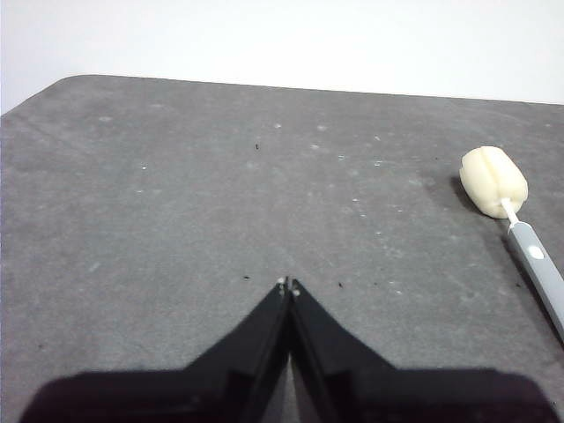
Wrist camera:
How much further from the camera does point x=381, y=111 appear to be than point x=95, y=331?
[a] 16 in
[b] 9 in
a
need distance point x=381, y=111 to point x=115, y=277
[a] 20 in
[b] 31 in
a
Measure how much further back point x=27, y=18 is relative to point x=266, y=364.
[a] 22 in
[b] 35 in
a
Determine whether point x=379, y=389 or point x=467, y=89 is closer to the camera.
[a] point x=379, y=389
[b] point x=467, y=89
a
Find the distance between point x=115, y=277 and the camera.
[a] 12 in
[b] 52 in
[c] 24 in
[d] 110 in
a
